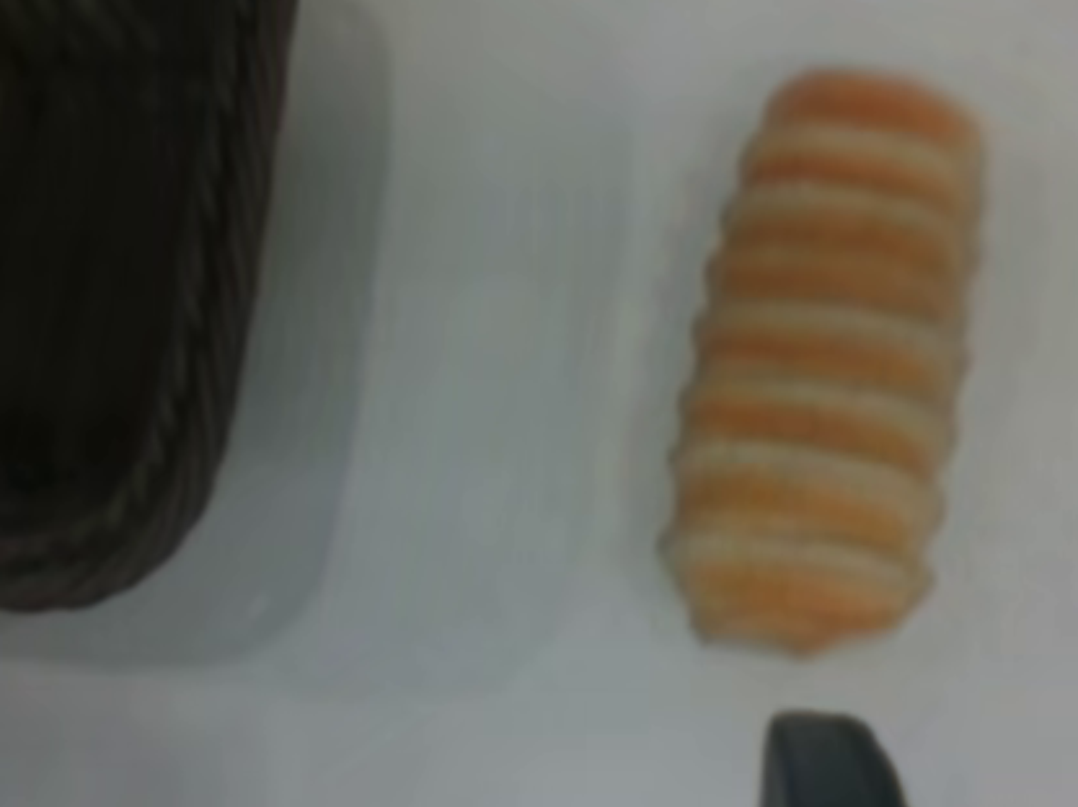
Edge to edge, the bread near 831,329 spans 6.1 cm.
The camera's distance to the bread near 831,329 comes out to 36.0 cm.
